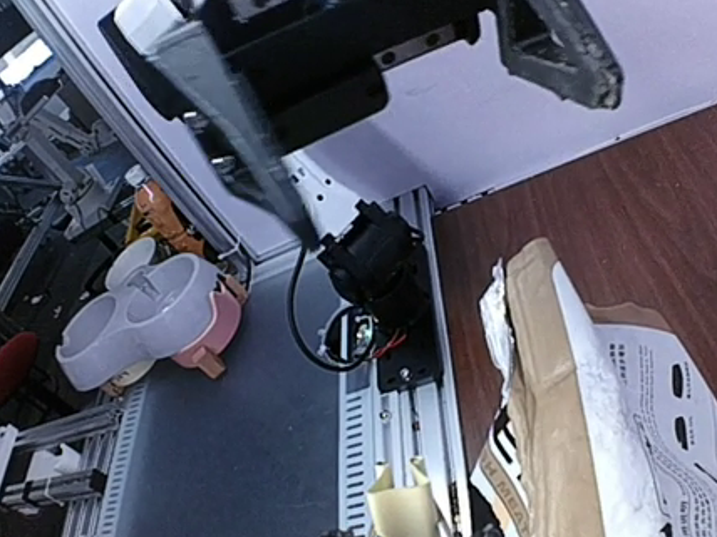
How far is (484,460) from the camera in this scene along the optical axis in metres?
0.282

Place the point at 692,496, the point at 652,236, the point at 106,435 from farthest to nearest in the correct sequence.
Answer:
1. the point at 106,435
2. the point at 652,236
3. the point at 692,496

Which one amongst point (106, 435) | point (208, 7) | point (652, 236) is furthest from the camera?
point (106, 435)

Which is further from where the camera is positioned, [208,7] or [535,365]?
[535,365]

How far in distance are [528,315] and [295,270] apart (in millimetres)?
541

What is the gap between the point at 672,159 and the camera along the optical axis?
0.585m

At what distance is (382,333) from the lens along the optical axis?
615 mm

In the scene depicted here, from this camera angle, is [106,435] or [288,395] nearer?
[288,395]

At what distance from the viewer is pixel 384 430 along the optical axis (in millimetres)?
546

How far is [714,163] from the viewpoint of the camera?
549mm

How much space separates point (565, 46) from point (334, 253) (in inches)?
15.04

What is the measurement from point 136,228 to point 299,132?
3.018ft

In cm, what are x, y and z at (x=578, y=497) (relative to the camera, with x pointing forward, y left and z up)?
(17.1, -7.3, -7.8)

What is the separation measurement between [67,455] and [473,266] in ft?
2.159

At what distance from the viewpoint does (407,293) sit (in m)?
0.594

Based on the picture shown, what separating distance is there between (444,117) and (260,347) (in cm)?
37.3

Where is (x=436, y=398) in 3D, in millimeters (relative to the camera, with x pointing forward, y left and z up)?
(541, -75, -127)

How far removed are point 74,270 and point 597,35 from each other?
3802 mm

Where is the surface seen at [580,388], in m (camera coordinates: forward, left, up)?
(0.195, -0.081, -0.045)

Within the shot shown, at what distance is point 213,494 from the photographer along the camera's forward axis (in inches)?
23.39

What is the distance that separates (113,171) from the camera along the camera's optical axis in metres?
1.282

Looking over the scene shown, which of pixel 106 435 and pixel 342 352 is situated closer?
pixel 342 352

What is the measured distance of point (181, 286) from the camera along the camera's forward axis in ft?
2.458
